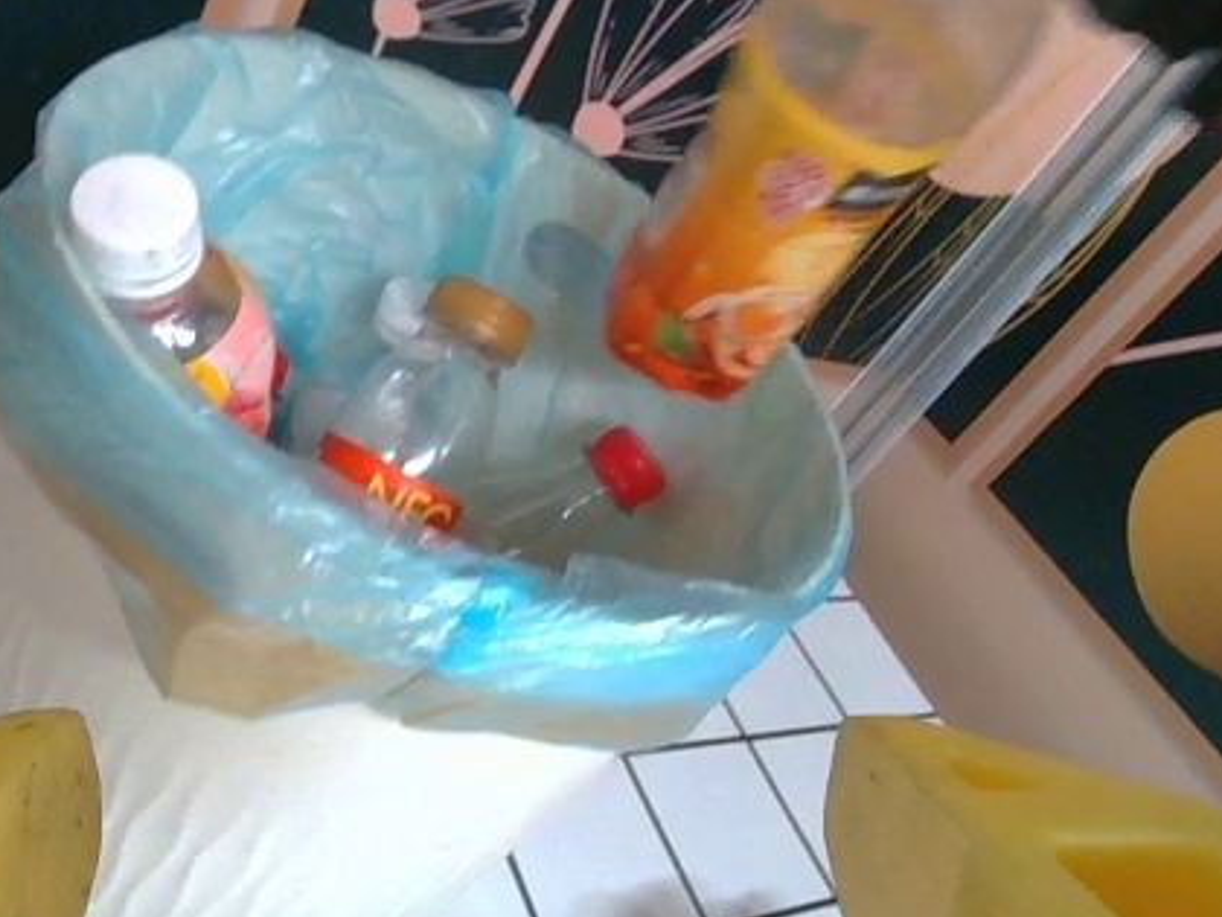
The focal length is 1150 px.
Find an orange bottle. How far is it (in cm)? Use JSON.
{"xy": [906, 7], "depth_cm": 24.9}
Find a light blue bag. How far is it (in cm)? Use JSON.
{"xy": [350, 170], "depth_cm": 44.2}
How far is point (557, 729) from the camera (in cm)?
27.6
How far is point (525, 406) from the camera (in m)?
0.47
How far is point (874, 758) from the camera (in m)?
0.08
